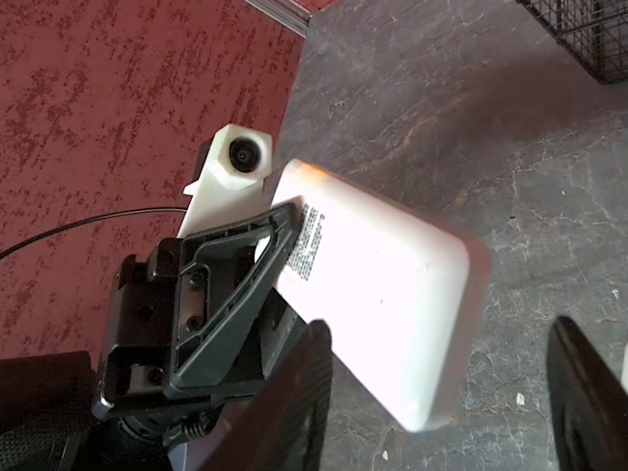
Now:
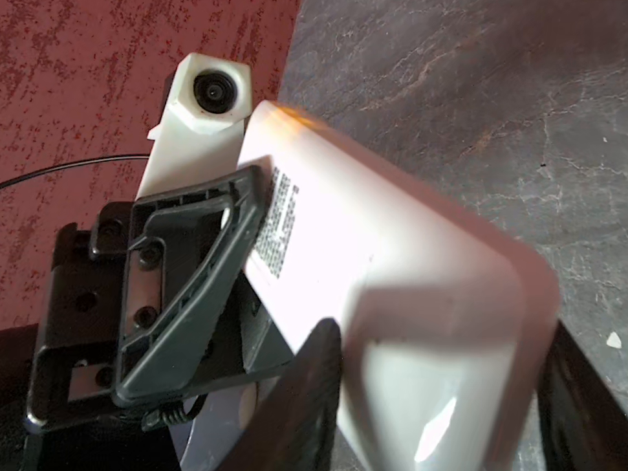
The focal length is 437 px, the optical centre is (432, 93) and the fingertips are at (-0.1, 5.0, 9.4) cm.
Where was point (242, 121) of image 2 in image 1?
[265, 179]
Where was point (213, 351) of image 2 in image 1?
[240, 358]
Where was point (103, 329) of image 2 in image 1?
[158, 336]
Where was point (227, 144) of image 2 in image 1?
[250, 196]
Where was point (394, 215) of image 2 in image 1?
[400, 227]
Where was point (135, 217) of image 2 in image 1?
[184, 249]
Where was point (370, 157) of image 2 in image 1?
[380, 195]
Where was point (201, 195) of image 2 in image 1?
[243, 228]
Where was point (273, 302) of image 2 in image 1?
[290, 301]
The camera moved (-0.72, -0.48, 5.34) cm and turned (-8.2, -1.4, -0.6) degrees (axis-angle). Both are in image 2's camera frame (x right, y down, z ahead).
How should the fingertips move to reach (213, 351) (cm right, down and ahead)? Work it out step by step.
Same point in image 1: (240, 358)
Lens distortion: small
With the camera's turn undone = (240, 358) rotated by (8.2, 1.4, 0.6) degrees = (263, 275)
Shift in y = 275 − 351 = -76 px
Pixels from centre = 275 − 93 = 182 px
Depth = (focal length × move down − pixels from centre × move ahead) ÷ shift = (437 × (-0.48) − 182 × 5.34) ÷ (-76) = (-209.76 − 971.88) ÷ (-76) = -1181.64 ÷ (-76) = 15.5 cm
Right of the camera ≈ -7.8 cm
Down from the camera ≈ 8.6 cm
Offset = (right, down, depth) − fingertips = (-7.8, 8.6, 15.5) − (-0.1, 5.0, 9.4) = (-7.7, 3.6, 6.1) cm
Between the fingers? no
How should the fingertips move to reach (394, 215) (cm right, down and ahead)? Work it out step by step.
Same point in image 1: (400, 227)
Lens distortion: small
With the camera's turn undone = (400, 227) rotated by (8.2, 1.4, 0.6) degrees = (411, 161)
Shift in y = 161 − 215 = -54 px
Pixels from centre = 161 − 93 = 68 px
Depth = (focal length × move down − pixels from centre × move ahead) ÷ shift = (437 × (-0.48) − 68 × 5.34) ÷ (-54) = (-209.76 − 363.12) ÷ (-54) = -572.88 ÷ (-54) = 10.6 cm
Right of the camera ≈ -0.9 cm
Down from the camera ≈ 2.8 cm
Offset = (right, down, depth) − fingertips = (-0.9, 2.8, 10.6) − (-0.1, 5.0, 9.4) = (-0.8, -2.2, 1.2) cm
Between the fingers? no
